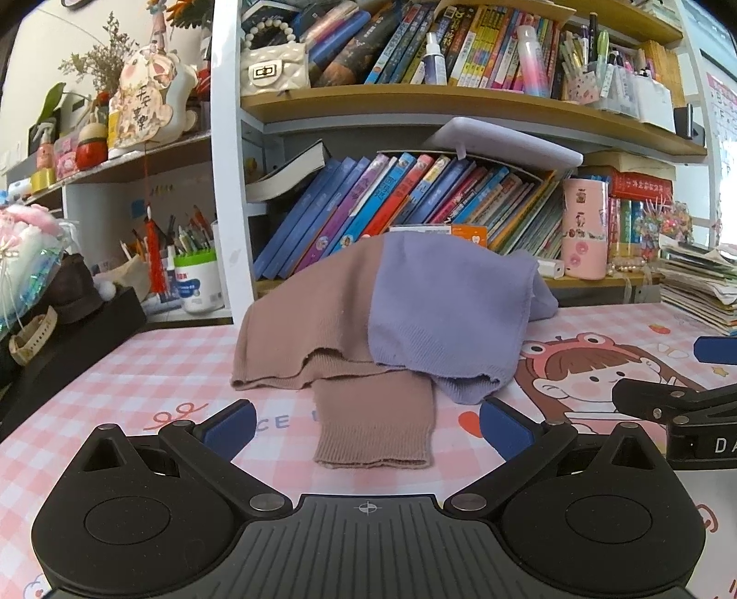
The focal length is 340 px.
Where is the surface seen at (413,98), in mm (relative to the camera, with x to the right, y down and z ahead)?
(64, -316, 420)

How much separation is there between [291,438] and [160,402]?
0.15 m

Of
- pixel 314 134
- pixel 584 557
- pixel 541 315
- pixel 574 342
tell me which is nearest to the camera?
pixel 584 557

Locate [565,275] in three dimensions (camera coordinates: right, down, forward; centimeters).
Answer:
(32.4, -7.1, 50.2)

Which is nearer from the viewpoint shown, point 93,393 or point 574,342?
point 93,393

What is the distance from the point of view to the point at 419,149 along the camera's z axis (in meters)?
0.55

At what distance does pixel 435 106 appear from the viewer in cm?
45.6

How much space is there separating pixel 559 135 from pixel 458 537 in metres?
0.69

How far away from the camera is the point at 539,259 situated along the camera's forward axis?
19.82 inches

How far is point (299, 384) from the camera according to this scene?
0.30 meters

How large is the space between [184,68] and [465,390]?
1.868 ft

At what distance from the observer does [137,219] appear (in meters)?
0.69

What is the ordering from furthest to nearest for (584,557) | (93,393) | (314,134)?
(314,134) → (93,393) → (584,557)

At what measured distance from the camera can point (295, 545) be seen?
4.7 cm

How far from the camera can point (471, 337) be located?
329mm

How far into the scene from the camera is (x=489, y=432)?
0.13 meters

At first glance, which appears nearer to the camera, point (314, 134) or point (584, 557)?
point (584, 557)

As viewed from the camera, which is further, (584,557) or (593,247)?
(593,247)

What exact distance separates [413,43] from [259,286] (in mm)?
470

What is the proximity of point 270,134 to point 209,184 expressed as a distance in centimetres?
24.5

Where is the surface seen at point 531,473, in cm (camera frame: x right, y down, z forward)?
(3.5, 3.4, 6.4)

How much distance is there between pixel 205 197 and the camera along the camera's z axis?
26.89 inches

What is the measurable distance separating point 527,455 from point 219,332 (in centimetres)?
44.9
